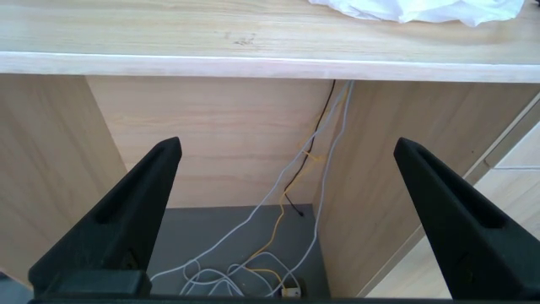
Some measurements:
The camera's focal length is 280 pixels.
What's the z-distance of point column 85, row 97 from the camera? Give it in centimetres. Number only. 75.0
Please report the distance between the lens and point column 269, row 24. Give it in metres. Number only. 0.285
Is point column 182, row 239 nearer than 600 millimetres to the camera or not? no
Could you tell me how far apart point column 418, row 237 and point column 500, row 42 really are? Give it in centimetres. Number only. 35.9
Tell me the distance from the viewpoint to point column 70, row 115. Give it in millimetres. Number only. 685
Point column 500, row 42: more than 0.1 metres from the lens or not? yes
